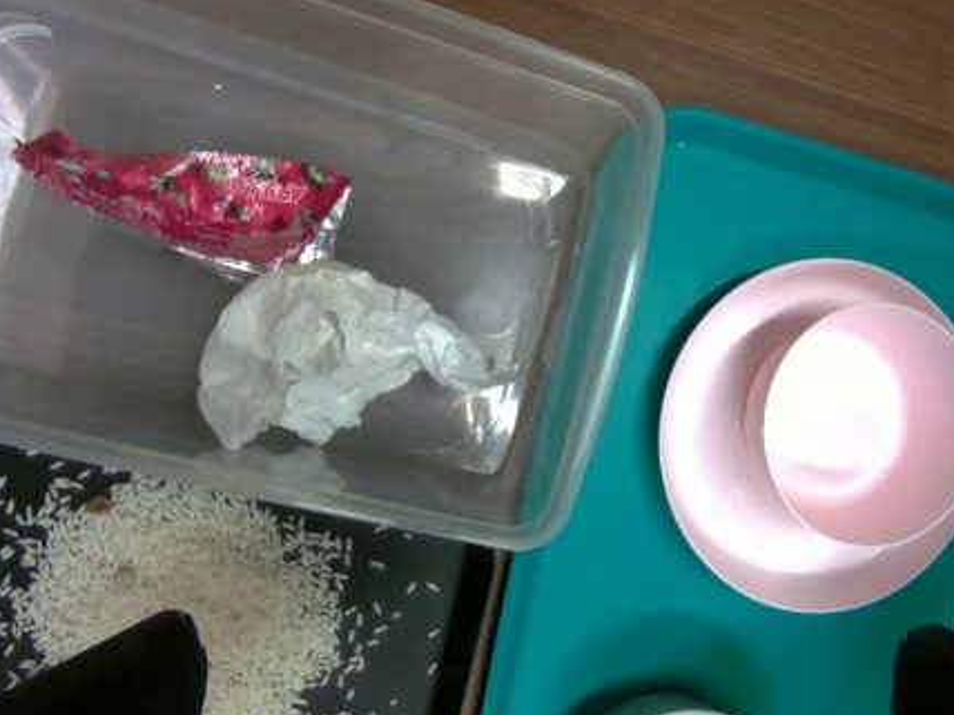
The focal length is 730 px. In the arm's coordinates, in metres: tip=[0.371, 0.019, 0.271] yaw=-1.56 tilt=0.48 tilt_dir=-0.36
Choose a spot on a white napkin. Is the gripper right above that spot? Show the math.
White napkin: at (324, 337)
Where the gripper would land: (447, 453)
Gap right in the picture: about -0.055 m
Gap up in the picture: about 0.054 m
Picture right, in the arm's axes = (cos(yaw), sin(yaw)) = (cos(-1.56), sin(-1.56)) = (0.011, -1.000)
Picture up, in the arm's axes = (-sin(yaw), cos(yaw)) = (1.000, 0.011)
Move = gap right * picture right + gap up * picture up = -0.055 * (0.011, -1.000) + 0.054 * (1.000, 0.011) = (0.053, 0.056) m
New position = tip + move = (0.371, 0.019) + (0.053, 0.056) = (0.424, 0.075) m
Length of the move = sqrt(0.053^2 + 0.056^2) = 0.077 m
Lined up (within 0.02 m)? 0.077 >= 0.02, so no
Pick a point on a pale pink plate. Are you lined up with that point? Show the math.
Pale pink plate: at (805, 573)
Where the gripper would land: (447, 453)
Gap right in the picture: about 0.191 m
Gap up in the picture: about -0.065 m
Picture right, in the arm's axes = (cos(yaw), sin(yaw)) = (cos(-1.56), sin(-1.56)) = (0.011, -1.000)
Picture up, in the arm's axes = (-sin(yaw), cos(yaw)) = (1.000, 0.011)
Move = gap right * picture right + gap up * picture up = 0.191 * (0.011, -1.000) + (-0.065) * (1.000, 0.011) = (-0.063, -0.192) m
New position = tip + move = (0.371, 0.019) + (-0.063, -0.192) = (0.308, -0.173) m
Length of the move = sqrt((-0.063)^2 + (-0.192)^2) = 0.202 m
Lined up (within 0.02 m)? 0.202 >= 0.02, so no
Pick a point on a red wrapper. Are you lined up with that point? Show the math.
Red wrapper: at (241, 208)
Where the gripper would land: (447, 453)
Gap right in the picture: about -0.094 m
Gap up in the picture: about 0.112 m
Picture right, in the arm's axes = (cos(yaw), sin(yaw)) = (cos(-1.56), sin(-1.56)) = (0.011, -1.000)
Picture up, in the arm's axes = (-sin(yaw), cos(yaw)) = (1.000, 0.011)
Move = gap right * picture right + gap up * picture up = -0.094 * (0.011, -1.000) + 0.112 * (1.000, 0.011) = (0.111, 0.095) m
New position = tip + move = (0.371, 0.019) + (0.111, 0.095) = (0.482, 0.114) m
Length of the move = sqrt(0.111^2 + 0.095^2) = 0.146 m
Lined up (within 0.02 m)? 0.146 >= 0.02, so no
